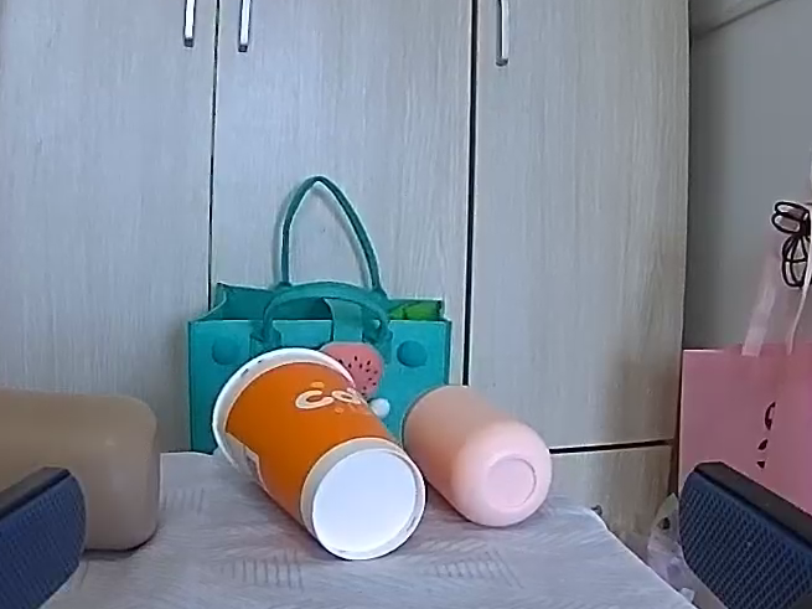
* **the pink cup at (x=480, y=453)_width:** 2.3 inches
* **less depth (the tan tumbler at (x=41, y=427) vs the pink bag at (x=777, y=426)):** the tan tumbler
* **sensor-to-orange cup at (x=319, y=453) distance:** 17.2 inches
* **the pink cup at (x=480, y=453)–the pink bag at (x=777, y=426) distance:** 25.4 inches
